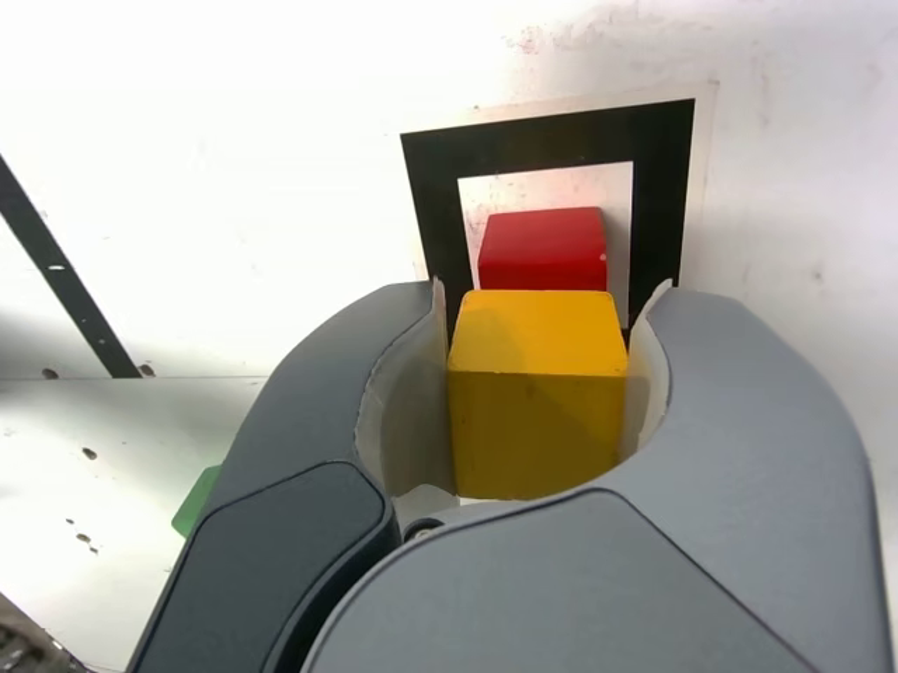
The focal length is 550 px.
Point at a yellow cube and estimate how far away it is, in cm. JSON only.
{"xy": [536, 393], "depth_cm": 11.6}
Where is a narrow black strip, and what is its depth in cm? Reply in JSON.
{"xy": [56, 267], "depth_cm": 25.7}
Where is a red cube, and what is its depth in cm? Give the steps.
Location: (542, 247)
Edge pixels: (480, 248), (606, 248)
Size in the image = 606 - 480 = 126 px
Actual size: about 4.0 cm
Depth = focal length * actual size / size in the image = 550 * 4.0 / 126 = 17.5 cm
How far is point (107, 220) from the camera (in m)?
0.24
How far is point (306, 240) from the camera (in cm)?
22.6
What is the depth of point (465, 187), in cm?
20.2
